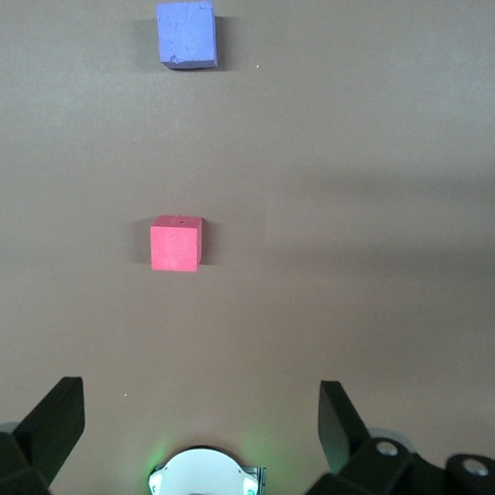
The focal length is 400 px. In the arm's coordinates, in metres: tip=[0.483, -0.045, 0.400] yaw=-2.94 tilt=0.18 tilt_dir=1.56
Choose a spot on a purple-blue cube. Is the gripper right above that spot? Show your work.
Purple-blue cube: pixel (186, 23)
Spot straight below the gripper: (230, 218)
Offset right in the image ≈ -0.042 m
Offset up in the image ≈ 0.230 m
Image right, in the arm's axes = (cos(yaw), sin(yaw)) = (cos(-2.94), sin(-2.94)) = (-0.980, -0.200)
Image up, in the arm's axes = (-sin(yaw), cos(yaw)) = (0.200, -0.980)
Move = offset right × image right + offset up × image up = -0.042 × (-0.980, -0.200) + 0.230 × (0.200, -0.980) = (0.087, -0.217) m
Target = tip + move = (0.483, -0.045) + (0.087, -0.217) = (0.570, -0.262) m
Distance to move = √(0.087² + (-0.217)²) = 0.234 m
Lined up (within 0.02 m)? 0.234 ≥ 0.02, so no
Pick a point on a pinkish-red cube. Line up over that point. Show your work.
Pinkish-red cube: pixel (174, 234)
Spot straight below the gripper: (230, 218)
Offset right in the image ≈ -0.069 m
Offset up in the image ≈ -0.008 m
Image right, in the arm's axes = (cos(yaw), sin(yaw)) = (cos(-2.94), sin(-2.94)) = (-0.980, -0.200)
Image up, in the arm's axes = (-sin(yaw), cos(yaw)) = (0.200, -0.980)
Move = offset right × image right + offset up × image up = -0.069 × (-0.980, -0.200) + (-0.008) × (0.200, -0.980) = (0.066, 0.022) m
Target = tip + move = (0.483, -0.045) + (0.066, 0.022) = (0.549, -0.023) m
Distance to move = √(0.066² + 0.022²) = 0.070 m
Lined up before moving (within 0.02 m)? 0.070 ≥ 0.02, so no
